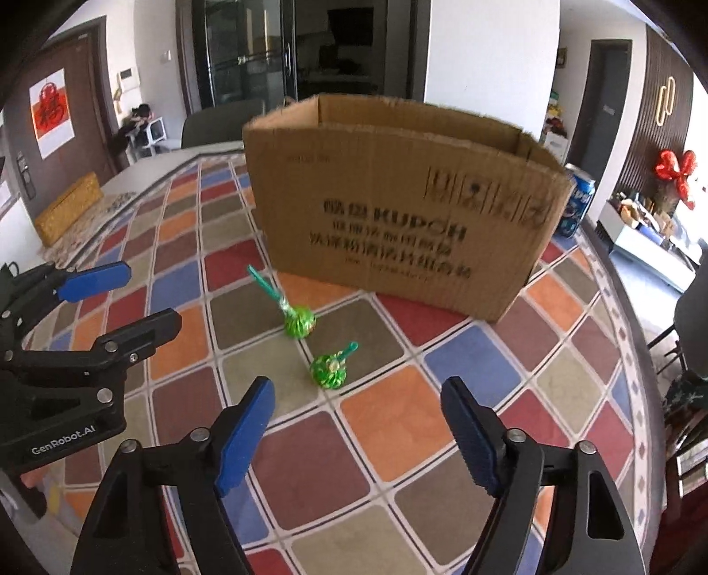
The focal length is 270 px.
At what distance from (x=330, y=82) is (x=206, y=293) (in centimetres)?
340.2

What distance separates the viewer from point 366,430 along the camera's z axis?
172mm

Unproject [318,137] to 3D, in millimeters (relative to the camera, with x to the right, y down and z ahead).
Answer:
(-25, -105, 147)

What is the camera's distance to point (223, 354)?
207 millimetres

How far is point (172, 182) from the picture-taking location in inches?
18.35

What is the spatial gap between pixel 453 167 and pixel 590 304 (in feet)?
0.88

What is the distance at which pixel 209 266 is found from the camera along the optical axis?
0.907ft

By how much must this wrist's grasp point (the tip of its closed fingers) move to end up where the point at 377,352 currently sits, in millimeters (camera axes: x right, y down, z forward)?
(14, 1, 83)

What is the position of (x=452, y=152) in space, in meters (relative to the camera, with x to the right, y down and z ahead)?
(0.053, -0.086, 0.130)

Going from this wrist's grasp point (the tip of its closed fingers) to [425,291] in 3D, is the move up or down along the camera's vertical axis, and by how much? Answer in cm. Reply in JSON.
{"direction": "up", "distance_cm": 4.7}

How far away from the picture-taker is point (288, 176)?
17.6cm

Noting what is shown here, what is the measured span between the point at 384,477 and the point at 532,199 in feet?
0.65

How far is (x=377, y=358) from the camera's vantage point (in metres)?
0.21

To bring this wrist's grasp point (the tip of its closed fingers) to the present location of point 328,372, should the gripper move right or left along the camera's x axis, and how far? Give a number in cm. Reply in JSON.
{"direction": "left", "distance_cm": 2.1}

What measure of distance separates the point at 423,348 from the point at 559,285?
0.21 m

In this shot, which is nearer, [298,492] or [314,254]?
[298,492]

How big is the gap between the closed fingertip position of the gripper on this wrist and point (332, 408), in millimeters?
68

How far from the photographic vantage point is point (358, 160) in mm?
153

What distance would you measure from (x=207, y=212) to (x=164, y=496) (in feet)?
1.24

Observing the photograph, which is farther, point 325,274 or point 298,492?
point 325,274

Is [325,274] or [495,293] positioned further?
[325,274]

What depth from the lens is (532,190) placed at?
0.13 metres

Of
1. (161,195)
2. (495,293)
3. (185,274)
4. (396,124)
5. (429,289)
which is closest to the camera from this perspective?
(495,293)

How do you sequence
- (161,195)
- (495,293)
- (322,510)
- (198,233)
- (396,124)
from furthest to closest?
(161,195) → (198,233) → (396,124) → (495,293) → (322,510)

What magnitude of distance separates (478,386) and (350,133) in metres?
0.20

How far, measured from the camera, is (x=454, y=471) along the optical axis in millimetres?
151

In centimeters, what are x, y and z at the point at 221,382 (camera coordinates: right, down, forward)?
(-10.8, 6.2, 19.1)
